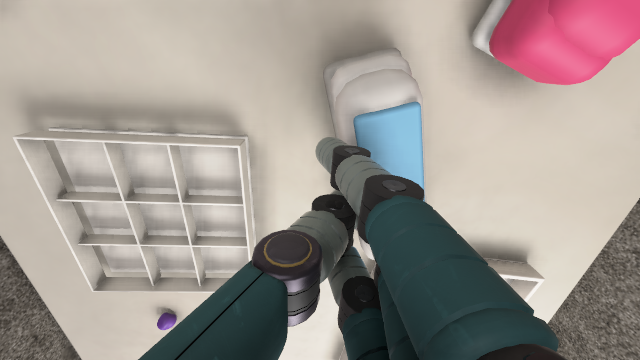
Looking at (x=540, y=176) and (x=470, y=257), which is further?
(x=540, y=176)

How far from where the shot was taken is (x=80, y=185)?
312 millimetres

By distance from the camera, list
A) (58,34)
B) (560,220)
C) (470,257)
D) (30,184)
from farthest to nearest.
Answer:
(560,220), (30,184), (58,34), (470,257)

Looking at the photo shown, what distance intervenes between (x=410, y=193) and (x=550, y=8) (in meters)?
0.20

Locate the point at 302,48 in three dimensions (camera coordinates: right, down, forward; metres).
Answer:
(-0.019, -0.141, 0.257)

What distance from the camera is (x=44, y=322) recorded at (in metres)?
1.42

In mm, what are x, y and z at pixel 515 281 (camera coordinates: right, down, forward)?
(338, 176, 414)

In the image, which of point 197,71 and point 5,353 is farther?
point 5,353

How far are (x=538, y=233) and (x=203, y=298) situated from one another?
56.7 cm

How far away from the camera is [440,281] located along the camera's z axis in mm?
65

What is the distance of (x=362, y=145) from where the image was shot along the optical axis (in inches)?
8.18

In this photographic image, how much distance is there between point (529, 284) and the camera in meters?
0.39

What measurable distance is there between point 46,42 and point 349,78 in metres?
0.31

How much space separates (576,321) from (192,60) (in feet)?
7.60

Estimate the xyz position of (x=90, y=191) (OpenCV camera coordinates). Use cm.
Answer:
(-30.3, 1.5, 31.6)

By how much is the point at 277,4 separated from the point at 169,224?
0.31 metres

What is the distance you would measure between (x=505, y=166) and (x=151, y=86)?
45.4 cm

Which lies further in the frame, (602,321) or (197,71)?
(602,321)

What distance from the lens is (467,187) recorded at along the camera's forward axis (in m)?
0.34

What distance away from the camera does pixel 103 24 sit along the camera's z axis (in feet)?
0.79

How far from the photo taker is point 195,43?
251 millimetres

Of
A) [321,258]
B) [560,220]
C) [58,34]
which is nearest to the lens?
[321,258]

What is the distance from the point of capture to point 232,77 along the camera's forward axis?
266mm
